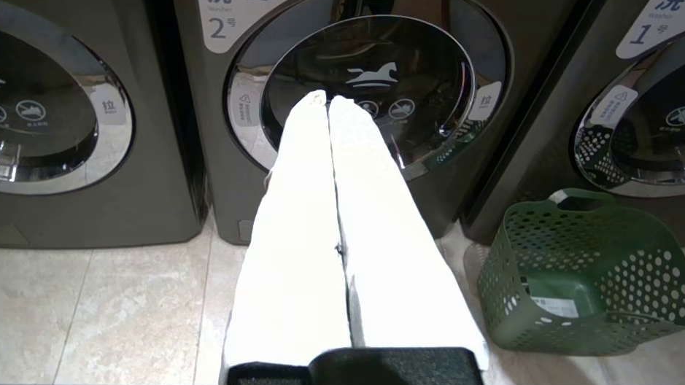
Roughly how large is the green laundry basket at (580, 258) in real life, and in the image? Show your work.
Real size ~ 41.3 cm
Edge pixels: (561, 191), (609, 354)
Size in pixels = sqrt((609 - 561)**2 + (354 - 191)**2) = 170 px
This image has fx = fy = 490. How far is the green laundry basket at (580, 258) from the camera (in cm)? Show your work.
Depth = focal length * real size / size in pixels = 490 * 41.3 / 170 = 119.0 cm
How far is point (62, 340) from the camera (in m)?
1.223
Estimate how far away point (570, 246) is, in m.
1.252
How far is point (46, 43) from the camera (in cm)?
82.4
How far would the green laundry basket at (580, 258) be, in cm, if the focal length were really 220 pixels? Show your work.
Depth = focal length * real size / size in pixels = 220 * 41.3 / 170 = 53.4 cm
